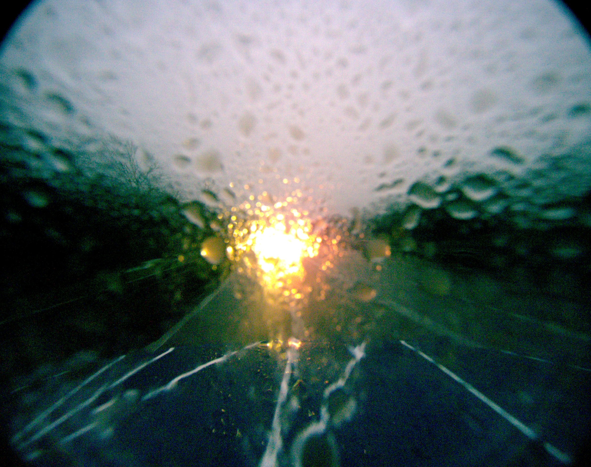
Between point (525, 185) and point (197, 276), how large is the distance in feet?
162

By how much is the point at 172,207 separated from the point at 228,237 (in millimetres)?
25947

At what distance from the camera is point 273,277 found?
8.01 meters

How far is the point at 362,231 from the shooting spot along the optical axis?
7456 cm

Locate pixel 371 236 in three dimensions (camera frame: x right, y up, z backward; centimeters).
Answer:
(2514, -13, -6977)

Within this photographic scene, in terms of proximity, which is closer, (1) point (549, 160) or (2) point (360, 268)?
(2) point (360, 268)

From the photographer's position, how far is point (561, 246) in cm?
2549

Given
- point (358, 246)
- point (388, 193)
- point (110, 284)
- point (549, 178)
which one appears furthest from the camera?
point (388, 193)

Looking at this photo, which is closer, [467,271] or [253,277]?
[253,277]

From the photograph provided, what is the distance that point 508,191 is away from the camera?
3478 cm

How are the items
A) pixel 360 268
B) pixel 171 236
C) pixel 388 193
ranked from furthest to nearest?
pixel 388 193, pixel 171 236, pixel 360 268

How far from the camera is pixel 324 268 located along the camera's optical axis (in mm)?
10067

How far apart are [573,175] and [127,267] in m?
55.0

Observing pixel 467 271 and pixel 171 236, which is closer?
pixel 467 271

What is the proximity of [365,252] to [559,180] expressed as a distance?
3583 cm

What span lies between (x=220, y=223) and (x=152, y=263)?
2588 cm

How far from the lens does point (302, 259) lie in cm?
1338

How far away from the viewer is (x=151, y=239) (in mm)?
19235

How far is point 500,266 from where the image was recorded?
425 inches

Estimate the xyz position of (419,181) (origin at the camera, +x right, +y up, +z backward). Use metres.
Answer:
(26.24, 11.57, -44.48)

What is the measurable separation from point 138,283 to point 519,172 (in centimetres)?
5600

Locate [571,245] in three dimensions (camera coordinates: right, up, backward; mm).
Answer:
(33480, -1139, -25283)

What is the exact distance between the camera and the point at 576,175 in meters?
35.0
